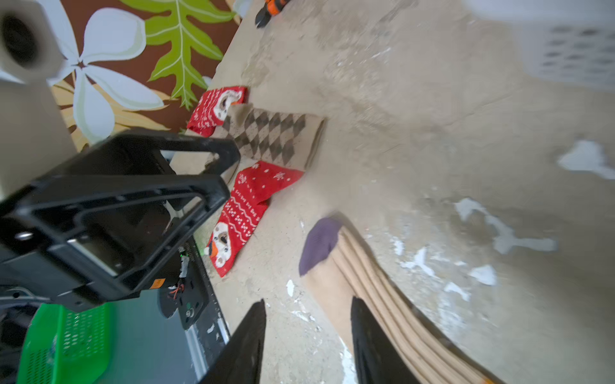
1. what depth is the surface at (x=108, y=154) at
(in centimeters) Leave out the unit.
14.0
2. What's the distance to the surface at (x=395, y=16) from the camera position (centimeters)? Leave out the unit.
25.0
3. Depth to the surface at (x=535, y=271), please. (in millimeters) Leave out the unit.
149
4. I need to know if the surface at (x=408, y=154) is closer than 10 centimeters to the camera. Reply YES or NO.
NO
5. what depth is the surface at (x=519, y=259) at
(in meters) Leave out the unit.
0.155
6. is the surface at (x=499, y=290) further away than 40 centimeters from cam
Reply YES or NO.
NO
